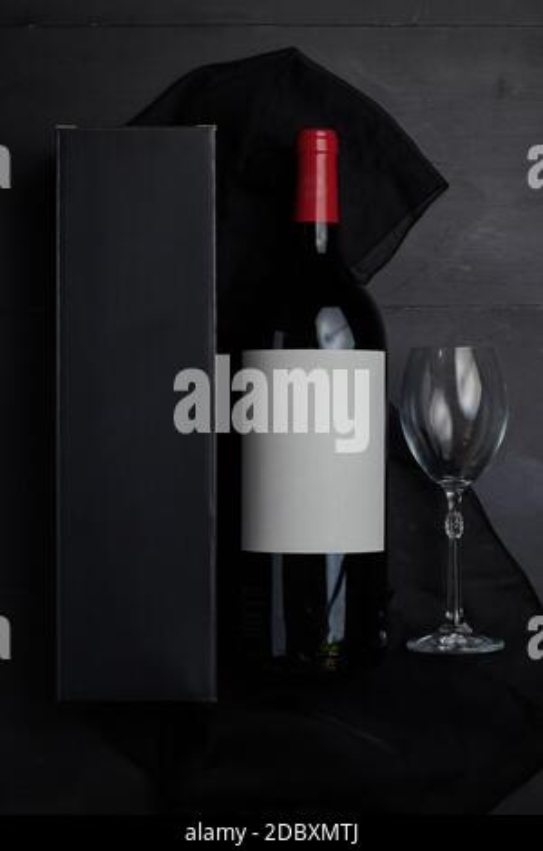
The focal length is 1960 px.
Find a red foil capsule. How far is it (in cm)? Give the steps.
Pixel: (317, 176)
Opposite edges: (317, 129), (317, 219)
Size in the image = 219 − 129 = 90 px
True size ≈ 6.1 cm
Depth = focal length × true size / size in the image = 1960 × 6.1 / 90 = 132.8 cm
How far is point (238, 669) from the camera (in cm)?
130.3
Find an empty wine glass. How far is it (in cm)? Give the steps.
Pixel: (453, 458)
Opposite edges: (453, 350), (457, 654)
Size in the image = √((457 − 453)² + (654 − 350)²) = 304 px
True size ≈ 20.8 cm
Depth = focal length × true size / size in the image = 1960 × 20.8 / 304 = 134.1 cm
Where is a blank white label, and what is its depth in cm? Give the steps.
Pixel: (314, 460)
Opposite edges: (301, 551), (341, 350)
Size in the image = √((341 − 301)² + (551 − 350)²) = 205 px
True size ≈ 13.3 cm
Depth = focal length × true size / size in the image = 1960 × 13.3 / 205 = 127.2 cm
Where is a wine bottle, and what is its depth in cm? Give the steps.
Pixel: (319, 440)
Opposite edges: (315, 129), (323, 665)
Size in the image = √((323 − 315)² + (665 − 129)²) = 536 px
True size ≈ 34.9 cm
Depth = focal length × true size / size in the image = 1960 × 34.9 / 536 = 127.6 cm
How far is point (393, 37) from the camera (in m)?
1.462
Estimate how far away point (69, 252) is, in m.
1.230
